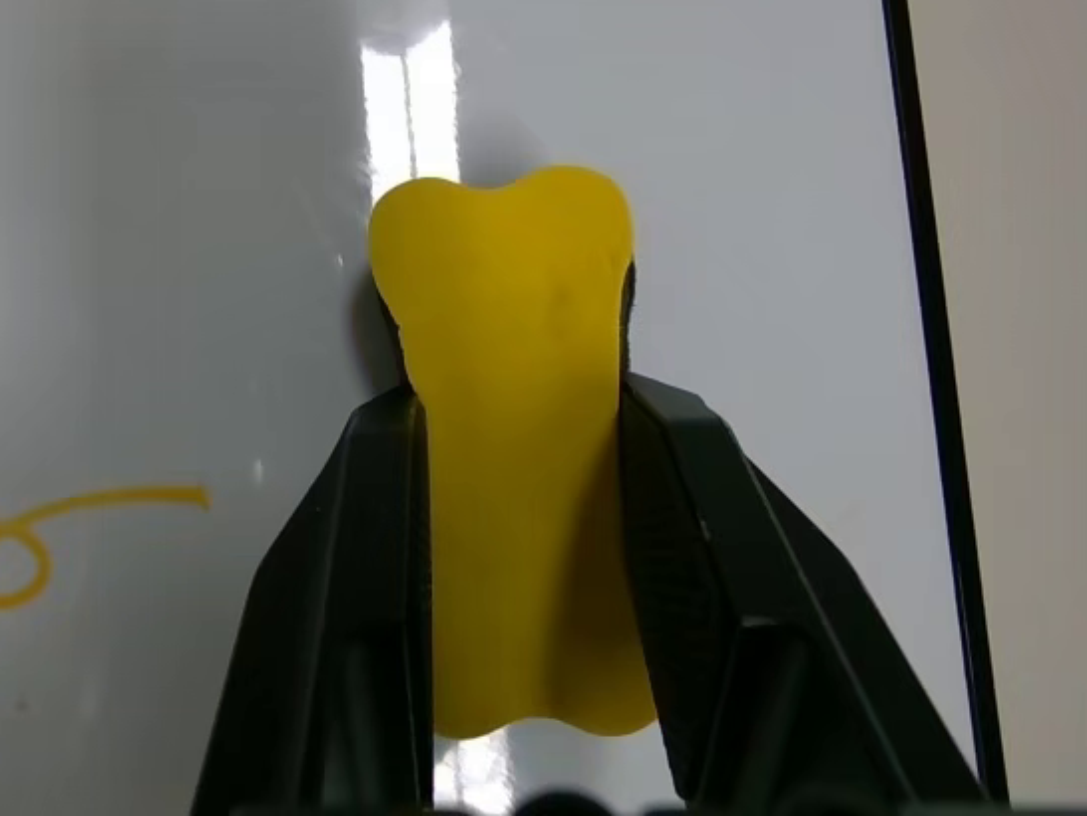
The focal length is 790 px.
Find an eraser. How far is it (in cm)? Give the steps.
Location: (520, 440)
Edge pixels: (498, 188), (524, 719)
Size in the image = √((524 − 498)² + (719 − 188)²) = 532 px
Real size ≈ 6.2 cm
Depth = focal length × real size / size in the image = 790 × 6.2 / 532 = 9.2 cm
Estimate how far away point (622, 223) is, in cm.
9.6
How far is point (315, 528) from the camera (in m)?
0.07
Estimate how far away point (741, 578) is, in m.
0.06
